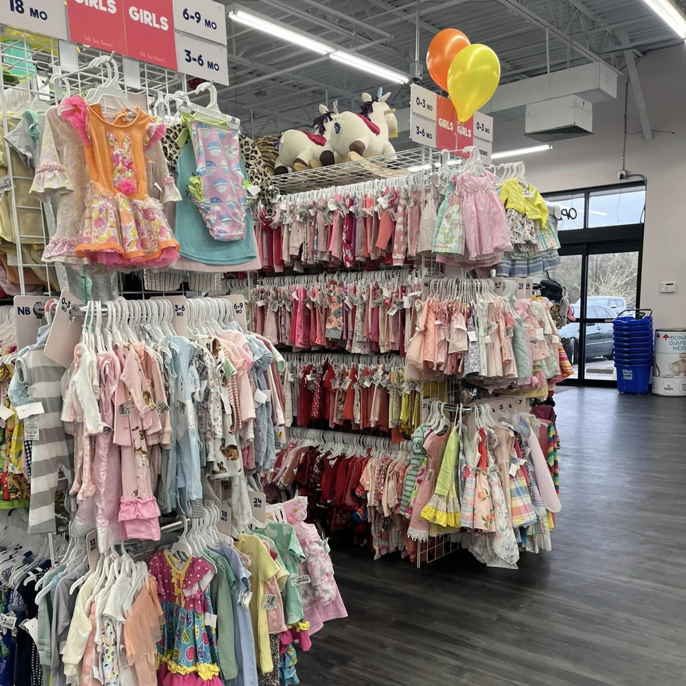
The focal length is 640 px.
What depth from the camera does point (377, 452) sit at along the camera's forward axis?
4352 millimetres

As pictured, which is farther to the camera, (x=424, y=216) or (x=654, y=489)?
(x=654, y=489)

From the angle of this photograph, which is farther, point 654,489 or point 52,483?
point 654,489

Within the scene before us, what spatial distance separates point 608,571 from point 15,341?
347 centimetres

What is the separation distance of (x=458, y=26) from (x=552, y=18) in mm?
1329

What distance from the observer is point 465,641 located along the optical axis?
10.2 feet

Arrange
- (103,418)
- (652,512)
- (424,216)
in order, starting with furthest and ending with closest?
(652,512)
(424,216)
(103,418)

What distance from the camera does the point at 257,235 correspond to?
4688 mm

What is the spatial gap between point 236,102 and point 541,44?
5.42 m

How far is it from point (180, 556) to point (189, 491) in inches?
11.7

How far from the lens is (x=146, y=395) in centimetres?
207

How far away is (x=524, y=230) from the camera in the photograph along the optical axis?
13.6ft

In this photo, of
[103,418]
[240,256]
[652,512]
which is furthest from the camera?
[652,512]

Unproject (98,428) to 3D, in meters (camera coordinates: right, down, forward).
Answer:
(-0.76, 0.26, 1.97)

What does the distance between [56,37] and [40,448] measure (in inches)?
54.1

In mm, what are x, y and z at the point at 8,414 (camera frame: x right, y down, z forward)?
(-1169, 250, 2225)

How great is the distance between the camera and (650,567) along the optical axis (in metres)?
3.88

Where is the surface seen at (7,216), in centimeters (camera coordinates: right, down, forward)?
(-124, -46, 235)

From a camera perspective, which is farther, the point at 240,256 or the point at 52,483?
the point at 240,256

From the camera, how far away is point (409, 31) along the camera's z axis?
953cm

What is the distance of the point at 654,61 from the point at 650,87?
16.0 inches

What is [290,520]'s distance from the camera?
2701 millimetres

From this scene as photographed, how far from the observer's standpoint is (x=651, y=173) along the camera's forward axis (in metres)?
10.7
